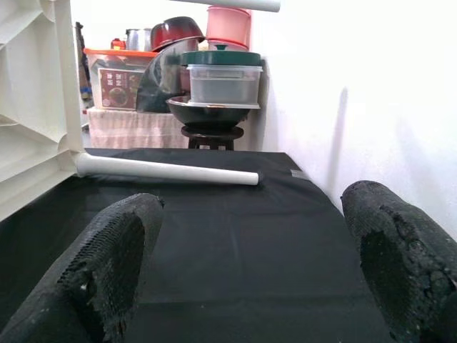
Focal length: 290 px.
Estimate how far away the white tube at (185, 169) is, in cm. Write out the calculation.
Physical span ≈ 38.2 cm
Endpoints: (75, 164), (257, 173)
Span in the image = √((257 − 75)² + (173 − 164)²) = 182 px
Depth = focal length × physical span / span in the image = 290 × 38.2 / 182 = 60.9 cm
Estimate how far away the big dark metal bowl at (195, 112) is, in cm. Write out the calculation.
Physical span ≈ 28.5 cm
Endpoints: (169, 108), (239, 121)
Span in the image = √((239 − 169)² + (121 − 108)²) = 71 px
Depth = focal length × physical span / span in the image = 290 × 28.5 / 71 = 116.4 cm
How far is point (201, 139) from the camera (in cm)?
116.7
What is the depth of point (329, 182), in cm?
54.3
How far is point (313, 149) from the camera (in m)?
0.618
